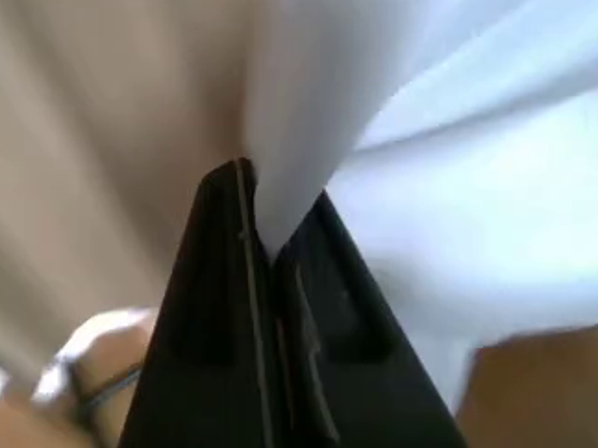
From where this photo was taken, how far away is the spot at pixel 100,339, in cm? The spot at pixel 100,339 sits about 94.1 cm away.
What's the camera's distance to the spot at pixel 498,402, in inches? Depth: 37.5 in.
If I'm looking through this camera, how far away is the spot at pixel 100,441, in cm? Roughly 90.0 cm.
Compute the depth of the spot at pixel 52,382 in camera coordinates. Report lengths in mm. Around 934 mm.
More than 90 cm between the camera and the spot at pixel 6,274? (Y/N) N
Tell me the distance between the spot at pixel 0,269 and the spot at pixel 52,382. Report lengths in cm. Straight line: 31.0 cm.
